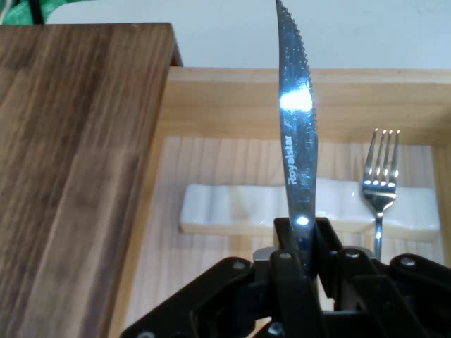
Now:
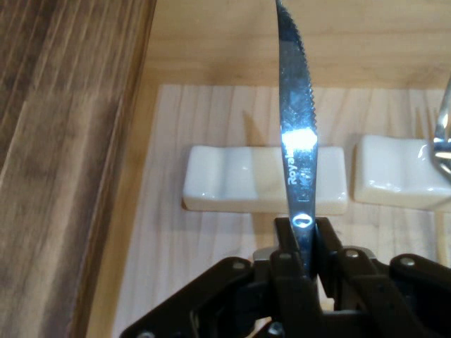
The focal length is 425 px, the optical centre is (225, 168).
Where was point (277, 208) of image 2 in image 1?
[250, 231]
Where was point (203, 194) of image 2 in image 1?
[195, 220]
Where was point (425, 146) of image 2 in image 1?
[357, 186]
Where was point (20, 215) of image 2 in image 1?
[73, 231]
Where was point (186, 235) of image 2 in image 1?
[182, 252]
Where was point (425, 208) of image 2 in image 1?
[358, 232]
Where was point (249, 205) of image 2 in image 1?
[229, 229]
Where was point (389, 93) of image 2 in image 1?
[336, 146]
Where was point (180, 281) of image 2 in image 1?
[176, 286]
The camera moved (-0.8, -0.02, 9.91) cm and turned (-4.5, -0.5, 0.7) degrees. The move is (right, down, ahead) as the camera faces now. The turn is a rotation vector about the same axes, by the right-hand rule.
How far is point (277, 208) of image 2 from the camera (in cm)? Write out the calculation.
Same point in image 1: (250, 231)
Lens distortion: small
Corrected for the turn = (250, 231) rotated by (4.5, 0.5, -0.7) degrees = (254, 197)
Shift in x = 254 − 277 = -23 px
Pixels from centre = 254 − 225 = 29 px
Depth = (focal length × move right − pixels from centre × move ahead) ÷ shift = (425 × (-0.8) − 29 × 9.91) ÷ (-23) = (-340 − 287.39) ÷ (-23) = -627.39 ÷ (-23) = 27.3 cm
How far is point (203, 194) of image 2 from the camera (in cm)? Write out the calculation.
Same point in image 1: (195, 220)
Lens distortion: small
Corrected for the turn = (195, 220) rotated by (4.5, 0.5, -0.7) degrees = (199, 187)
Shift in y = 187 − 194 = -7 px, too small to triangulate
Depth by eye ≈ 27.8 cm
